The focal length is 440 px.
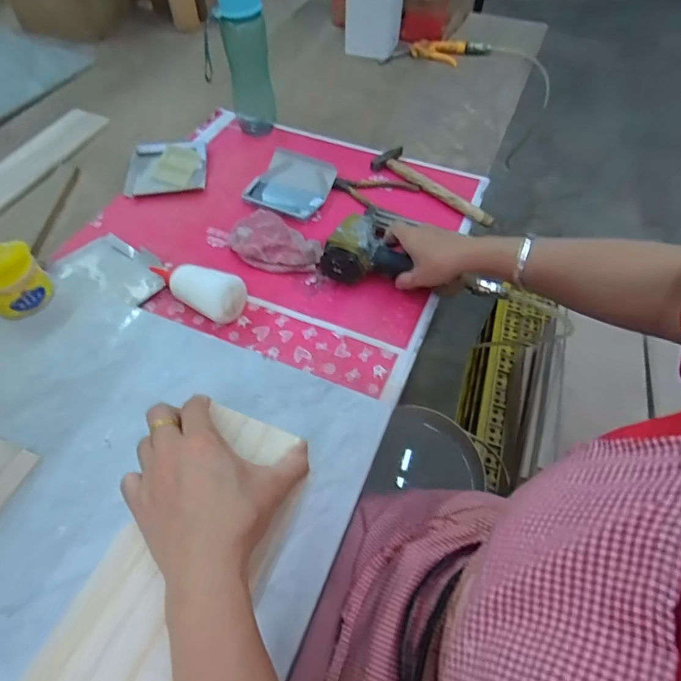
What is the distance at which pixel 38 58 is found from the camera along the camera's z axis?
99.1cm

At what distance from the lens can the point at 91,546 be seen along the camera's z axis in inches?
16.82

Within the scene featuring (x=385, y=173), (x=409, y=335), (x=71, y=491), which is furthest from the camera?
(x=385, y=173)

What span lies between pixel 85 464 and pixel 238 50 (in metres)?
0.699

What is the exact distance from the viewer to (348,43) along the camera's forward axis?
1079 millimetres

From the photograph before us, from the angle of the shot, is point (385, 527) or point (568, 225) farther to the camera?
point (568, 225)

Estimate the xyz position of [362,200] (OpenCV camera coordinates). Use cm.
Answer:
(3.8, -23.7, 75.2)

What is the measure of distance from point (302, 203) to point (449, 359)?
808 millimetres

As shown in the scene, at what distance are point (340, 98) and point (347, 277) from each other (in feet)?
1.730

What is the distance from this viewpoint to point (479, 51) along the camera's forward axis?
1.078 metres

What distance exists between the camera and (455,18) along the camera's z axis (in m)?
1.137

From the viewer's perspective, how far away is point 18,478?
0.466 m

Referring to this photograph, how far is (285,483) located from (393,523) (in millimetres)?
266

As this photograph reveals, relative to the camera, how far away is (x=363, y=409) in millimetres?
515

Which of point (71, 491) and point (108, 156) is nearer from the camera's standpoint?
point (71, 491)

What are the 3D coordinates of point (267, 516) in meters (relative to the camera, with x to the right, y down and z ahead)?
(-0.049, 0.119, 0.300)

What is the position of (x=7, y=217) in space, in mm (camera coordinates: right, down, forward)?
(-557, -206, 744)

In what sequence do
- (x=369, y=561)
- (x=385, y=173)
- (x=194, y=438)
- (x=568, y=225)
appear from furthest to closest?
(x=568, y=225) → (x=385, y=173) → (x=369, y=561) → (x=194, y=438)

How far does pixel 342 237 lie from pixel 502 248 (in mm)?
213

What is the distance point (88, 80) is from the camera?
3.205 ft

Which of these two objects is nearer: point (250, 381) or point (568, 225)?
point (250, 381)

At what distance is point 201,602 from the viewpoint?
0.249 meters

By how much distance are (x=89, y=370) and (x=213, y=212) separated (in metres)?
0.338
